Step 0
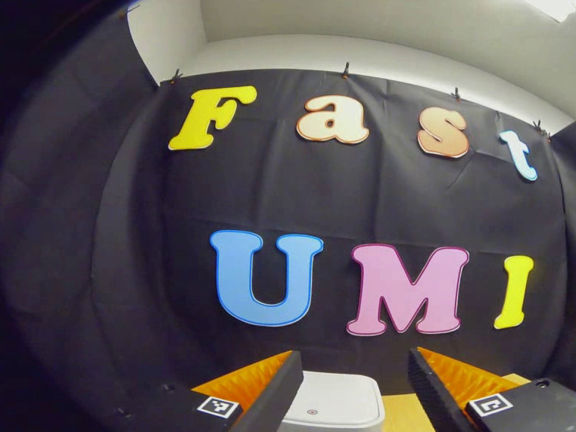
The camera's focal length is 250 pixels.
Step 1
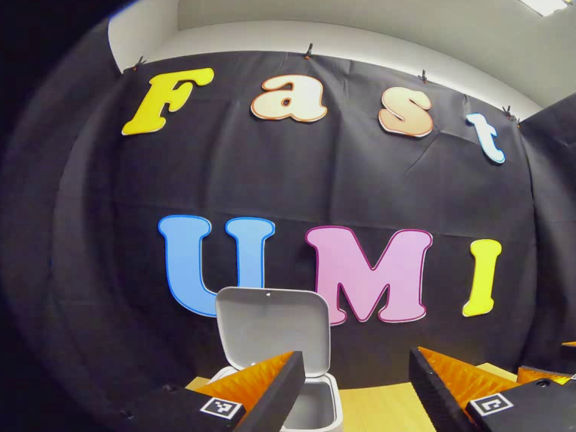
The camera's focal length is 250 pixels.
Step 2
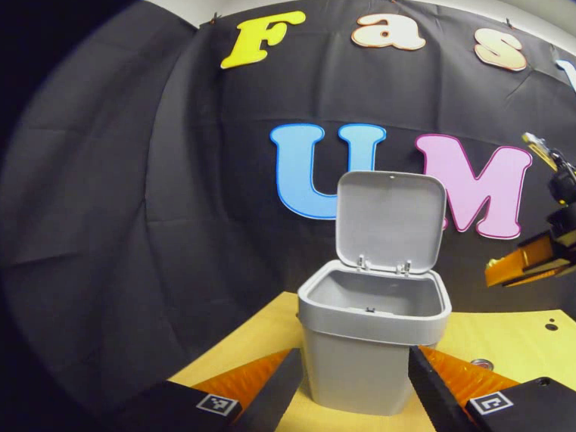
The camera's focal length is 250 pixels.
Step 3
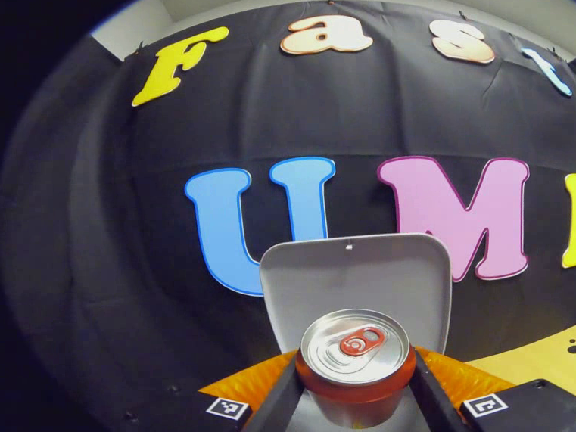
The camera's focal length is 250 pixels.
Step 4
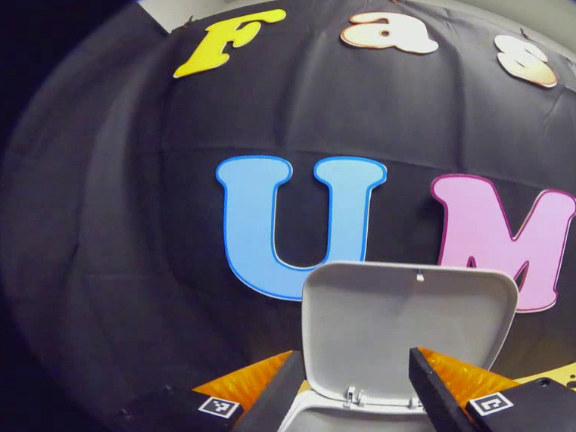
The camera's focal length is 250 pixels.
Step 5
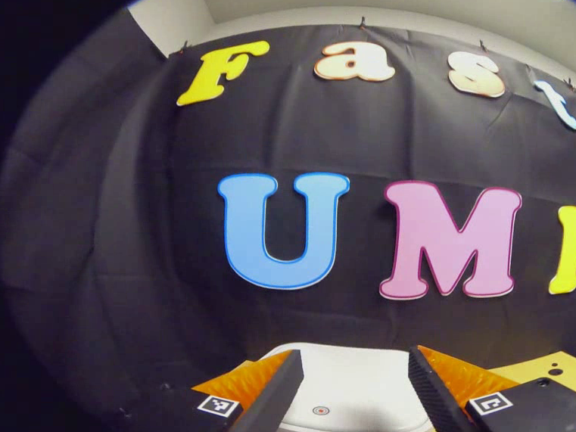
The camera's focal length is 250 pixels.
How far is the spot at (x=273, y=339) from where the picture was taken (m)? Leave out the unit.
0.602
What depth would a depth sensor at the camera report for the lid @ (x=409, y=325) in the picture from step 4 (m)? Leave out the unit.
0.161
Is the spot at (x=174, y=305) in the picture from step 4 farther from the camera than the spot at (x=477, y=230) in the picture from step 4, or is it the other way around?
spot at (x=174, y=305) in the picture from step 4
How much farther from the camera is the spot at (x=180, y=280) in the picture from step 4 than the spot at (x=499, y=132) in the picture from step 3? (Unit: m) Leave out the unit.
0.234
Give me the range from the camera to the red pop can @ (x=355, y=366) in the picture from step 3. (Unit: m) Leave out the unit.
0.090
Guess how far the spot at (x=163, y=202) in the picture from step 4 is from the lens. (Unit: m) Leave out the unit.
0.573
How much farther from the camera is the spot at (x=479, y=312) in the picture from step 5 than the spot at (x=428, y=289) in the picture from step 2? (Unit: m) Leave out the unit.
0.059
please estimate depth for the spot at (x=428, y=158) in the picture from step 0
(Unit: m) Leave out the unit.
0.641
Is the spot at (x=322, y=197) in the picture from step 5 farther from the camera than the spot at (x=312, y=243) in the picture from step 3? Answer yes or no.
Yes.
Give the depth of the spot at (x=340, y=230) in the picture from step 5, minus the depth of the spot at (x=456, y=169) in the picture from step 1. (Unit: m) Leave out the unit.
-0.089
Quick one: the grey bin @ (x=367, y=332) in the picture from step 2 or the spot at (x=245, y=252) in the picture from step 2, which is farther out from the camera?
spot at (x=245, y=252) in the picture from step 2
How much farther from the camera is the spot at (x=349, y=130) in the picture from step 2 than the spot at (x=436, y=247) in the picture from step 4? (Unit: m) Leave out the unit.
0.247
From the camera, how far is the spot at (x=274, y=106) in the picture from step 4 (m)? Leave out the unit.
0.449
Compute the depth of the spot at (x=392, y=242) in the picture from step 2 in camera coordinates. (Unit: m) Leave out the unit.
0.406
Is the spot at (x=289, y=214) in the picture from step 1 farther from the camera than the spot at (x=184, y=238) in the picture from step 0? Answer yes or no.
No.
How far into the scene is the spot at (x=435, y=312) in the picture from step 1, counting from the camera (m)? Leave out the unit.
0.574
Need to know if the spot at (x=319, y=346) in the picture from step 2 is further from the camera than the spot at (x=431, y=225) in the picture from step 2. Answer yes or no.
No.
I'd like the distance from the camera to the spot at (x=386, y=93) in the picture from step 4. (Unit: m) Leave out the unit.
0.376
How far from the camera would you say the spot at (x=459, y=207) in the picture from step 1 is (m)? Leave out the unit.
0.602
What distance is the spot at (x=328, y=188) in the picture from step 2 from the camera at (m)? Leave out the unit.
0.682
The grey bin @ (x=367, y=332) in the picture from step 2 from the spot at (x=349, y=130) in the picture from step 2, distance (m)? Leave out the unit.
0.564
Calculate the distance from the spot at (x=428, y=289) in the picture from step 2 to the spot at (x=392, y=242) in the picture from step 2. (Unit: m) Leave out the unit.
0.121
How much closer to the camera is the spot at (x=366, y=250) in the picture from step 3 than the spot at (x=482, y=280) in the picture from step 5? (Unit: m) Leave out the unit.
0.206
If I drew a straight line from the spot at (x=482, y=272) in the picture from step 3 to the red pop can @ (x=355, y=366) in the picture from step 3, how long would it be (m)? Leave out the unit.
0.489
